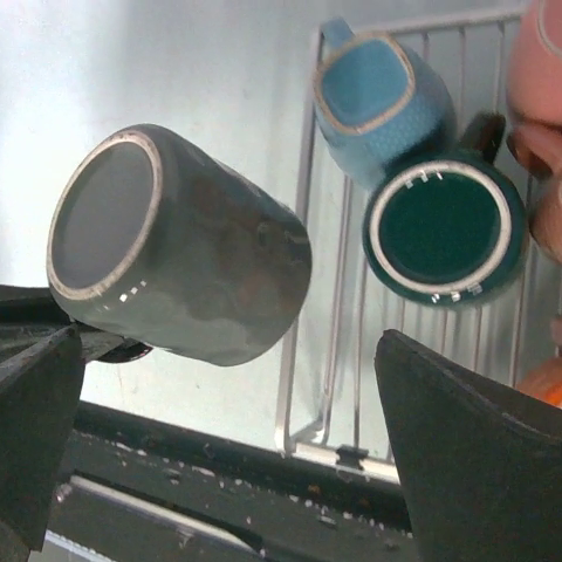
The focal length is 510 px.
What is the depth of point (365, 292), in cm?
40.7
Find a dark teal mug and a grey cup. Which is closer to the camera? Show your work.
Dark teal mug: at (445, 217), depth ≈ 26.1 cm
Grey cup: at (179, 252), depth ≈ 17.7 cm
Compare the depths: 17.7 < 26.1
Closer: grey cup
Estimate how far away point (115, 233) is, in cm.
18.2
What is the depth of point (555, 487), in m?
0.066
